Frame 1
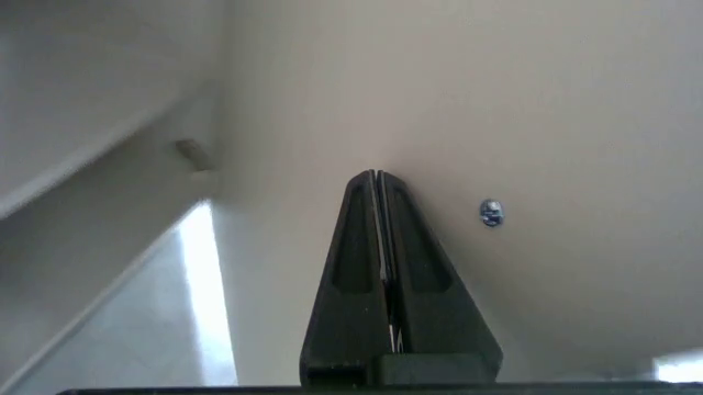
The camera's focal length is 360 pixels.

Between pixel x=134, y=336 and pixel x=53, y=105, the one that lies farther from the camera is pixel x=134, y=336.
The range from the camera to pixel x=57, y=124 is 33 cm.
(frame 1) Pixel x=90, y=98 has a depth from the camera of 35 cm.
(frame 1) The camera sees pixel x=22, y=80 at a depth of 34 cm.
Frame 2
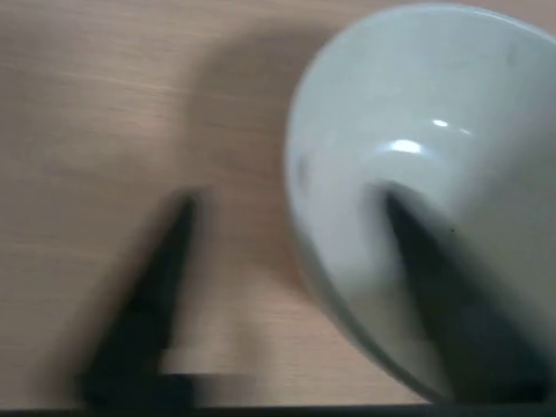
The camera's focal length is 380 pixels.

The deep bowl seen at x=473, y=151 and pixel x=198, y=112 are 13 cm apart.
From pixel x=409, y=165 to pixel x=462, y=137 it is 3 cm.
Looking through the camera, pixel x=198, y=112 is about 17 cm away.
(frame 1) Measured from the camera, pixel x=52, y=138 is 32 cm away.
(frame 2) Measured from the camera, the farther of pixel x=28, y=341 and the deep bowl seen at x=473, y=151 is the deep bowl seen at x=473, y=151.
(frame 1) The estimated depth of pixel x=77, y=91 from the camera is 35 cm.
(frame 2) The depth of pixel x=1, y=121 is 14 cm.
